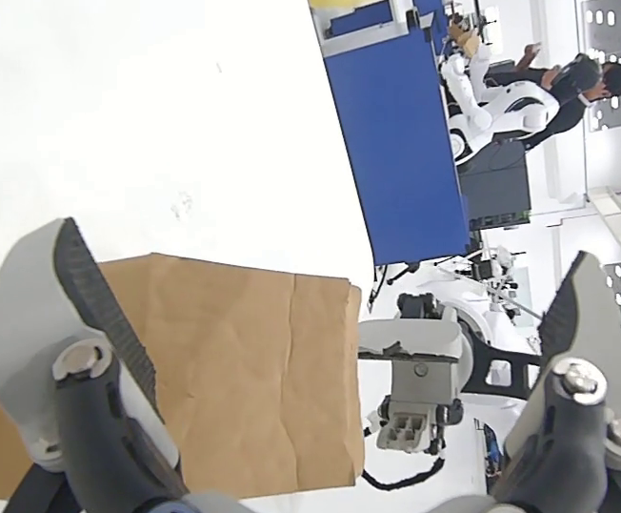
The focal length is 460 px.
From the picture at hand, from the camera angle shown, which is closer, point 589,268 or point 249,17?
point 589,268

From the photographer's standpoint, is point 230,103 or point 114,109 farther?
point 230,103

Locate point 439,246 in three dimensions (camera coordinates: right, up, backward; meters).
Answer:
(0.350, 0.027, -1.220)

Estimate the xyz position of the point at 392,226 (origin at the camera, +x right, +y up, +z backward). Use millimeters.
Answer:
(224, 81, -1230)

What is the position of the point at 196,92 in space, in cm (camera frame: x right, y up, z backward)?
(-8.4, 12.1, -33.8)

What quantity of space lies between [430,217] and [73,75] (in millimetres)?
1054

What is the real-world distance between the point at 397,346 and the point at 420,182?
3.101ft

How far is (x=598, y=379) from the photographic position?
8.2 cm

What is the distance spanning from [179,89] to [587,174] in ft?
25.106

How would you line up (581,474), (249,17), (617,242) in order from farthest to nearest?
1. (617,242)
2. (249,17)
3. (581,474)

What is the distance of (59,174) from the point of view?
0.222 metres

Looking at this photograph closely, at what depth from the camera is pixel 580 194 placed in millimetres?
6548

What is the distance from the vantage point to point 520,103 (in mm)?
2252

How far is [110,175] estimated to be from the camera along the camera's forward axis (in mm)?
253

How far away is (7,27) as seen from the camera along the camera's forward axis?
0.203 metres

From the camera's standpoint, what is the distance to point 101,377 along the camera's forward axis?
79 millimetres

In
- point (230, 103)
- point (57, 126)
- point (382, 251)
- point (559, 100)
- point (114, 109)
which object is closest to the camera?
point (57, 126)

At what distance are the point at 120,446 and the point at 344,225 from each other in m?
0.557

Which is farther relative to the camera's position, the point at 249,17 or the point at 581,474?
the point at 249,17

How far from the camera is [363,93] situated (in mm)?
1100

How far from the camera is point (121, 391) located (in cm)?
8.1

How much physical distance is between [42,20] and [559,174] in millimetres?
7484
